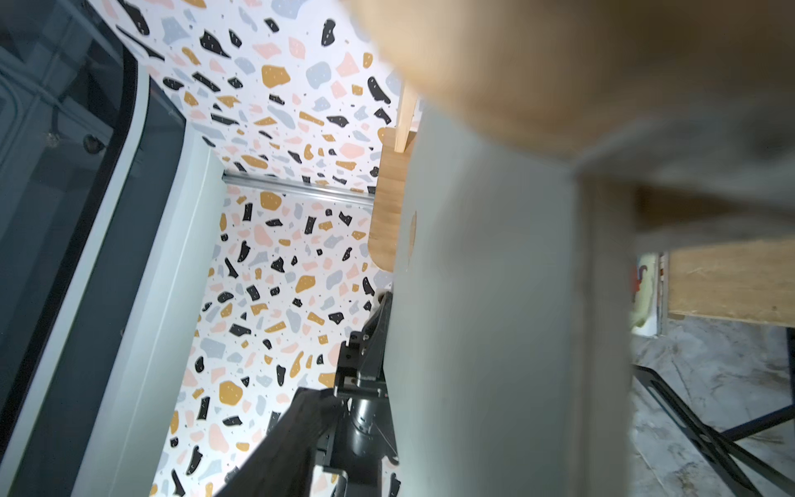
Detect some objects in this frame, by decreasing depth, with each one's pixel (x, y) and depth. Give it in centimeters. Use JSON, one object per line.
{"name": "wooden board", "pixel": [384, 226], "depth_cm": 39.7}
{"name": "wooden board", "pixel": [410, 104], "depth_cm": 31.3}
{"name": "black metal stand", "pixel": [717, 448], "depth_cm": 27.1}

